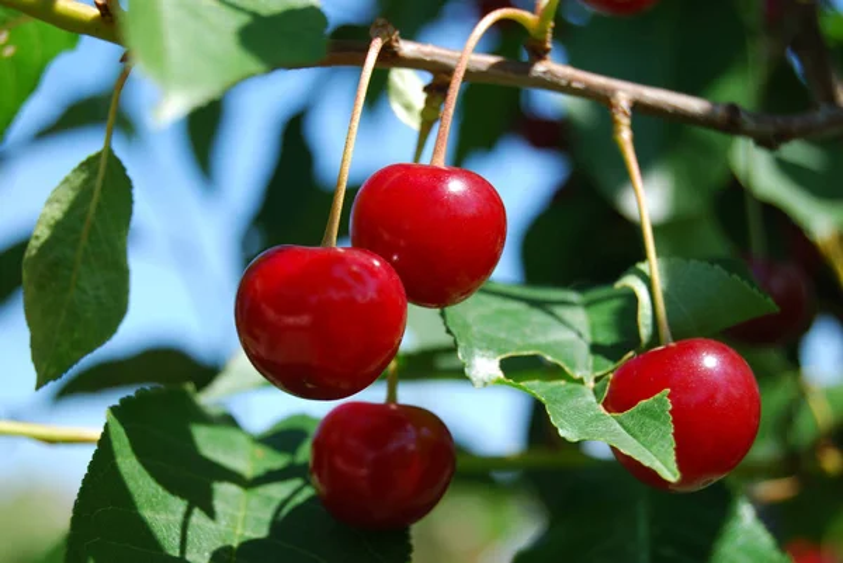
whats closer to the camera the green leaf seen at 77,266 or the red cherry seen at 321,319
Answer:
Looks like the red cherry.
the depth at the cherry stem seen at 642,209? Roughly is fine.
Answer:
Somewhere near 19 centimeters.
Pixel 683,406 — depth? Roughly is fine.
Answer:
Close to 18 centimeters.
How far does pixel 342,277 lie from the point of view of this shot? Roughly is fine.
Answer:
Close to 16 centimeters.
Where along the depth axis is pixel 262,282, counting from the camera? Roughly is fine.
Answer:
17 centimeters from the camera.
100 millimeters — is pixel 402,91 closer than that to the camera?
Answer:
nope
